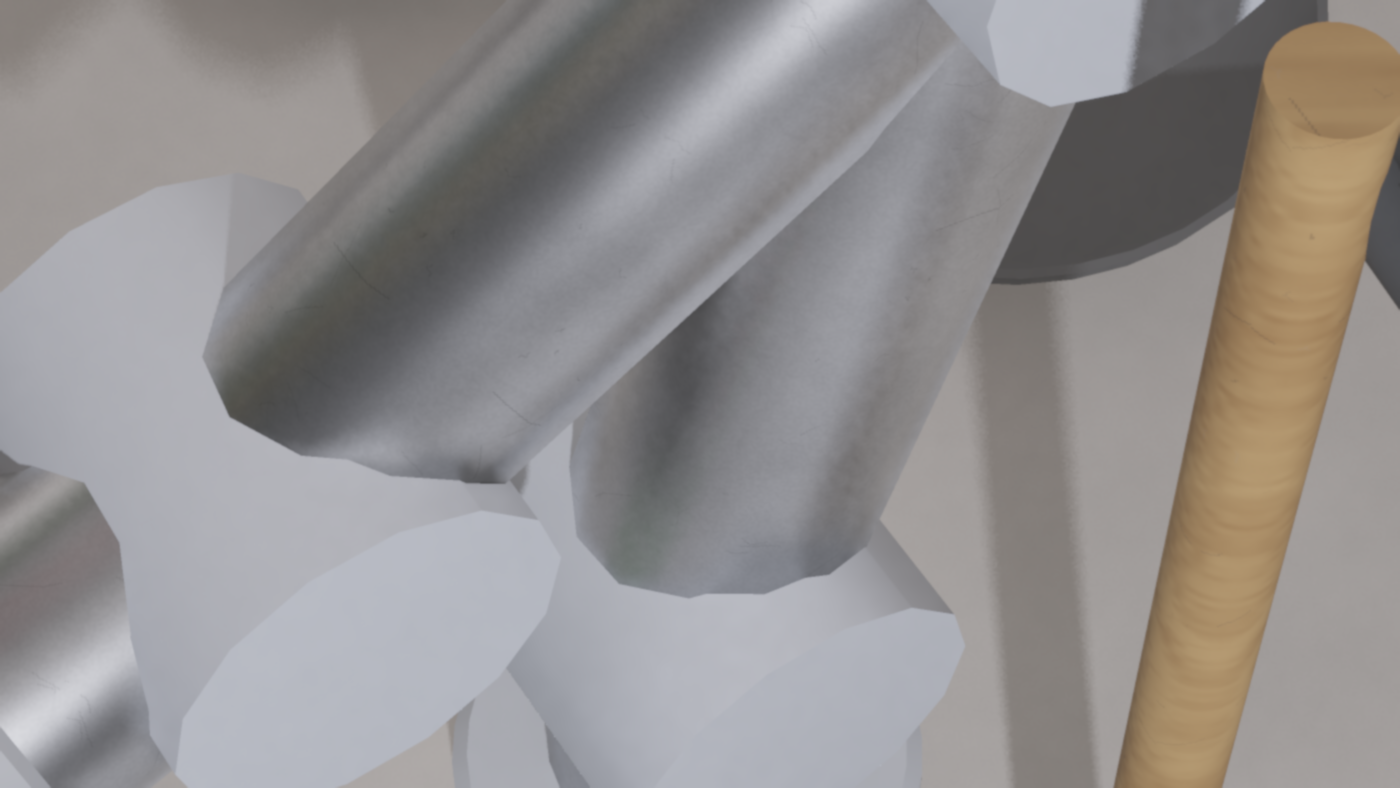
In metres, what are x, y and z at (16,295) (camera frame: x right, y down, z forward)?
(-0.139, -0.020, 0.721)

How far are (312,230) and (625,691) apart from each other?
137mm

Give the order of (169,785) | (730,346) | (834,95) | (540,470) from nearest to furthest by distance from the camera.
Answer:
(834,95)
(730,346)
(540,470)
(169,785)

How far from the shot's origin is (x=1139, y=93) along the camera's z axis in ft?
3.368

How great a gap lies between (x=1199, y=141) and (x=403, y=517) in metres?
0.389

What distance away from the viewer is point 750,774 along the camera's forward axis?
0.791 metres

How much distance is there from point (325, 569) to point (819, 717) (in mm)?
153

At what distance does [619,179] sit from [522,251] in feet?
0.081

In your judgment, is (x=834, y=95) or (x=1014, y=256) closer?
(x=834, y=95)

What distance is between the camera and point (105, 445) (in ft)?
2.306

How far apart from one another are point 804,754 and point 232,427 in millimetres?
173

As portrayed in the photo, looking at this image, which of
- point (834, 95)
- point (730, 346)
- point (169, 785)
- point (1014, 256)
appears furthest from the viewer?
point (1014, 256)

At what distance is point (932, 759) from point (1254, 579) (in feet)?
1.056

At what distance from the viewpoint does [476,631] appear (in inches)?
28.88

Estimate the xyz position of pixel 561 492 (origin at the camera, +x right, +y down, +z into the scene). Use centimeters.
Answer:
(-3.1, 2.2, 78.4)

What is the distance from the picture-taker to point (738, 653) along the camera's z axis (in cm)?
75.8

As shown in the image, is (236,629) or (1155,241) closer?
(236,629)

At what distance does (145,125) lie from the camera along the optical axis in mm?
1031

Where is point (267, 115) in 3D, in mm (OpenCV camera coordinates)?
(-126, -81, 1033)

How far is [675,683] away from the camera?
2.498ft

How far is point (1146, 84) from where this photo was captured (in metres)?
1.028

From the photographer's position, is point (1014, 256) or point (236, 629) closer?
point (236, 629)

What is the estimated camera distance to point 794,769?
31.65 inches
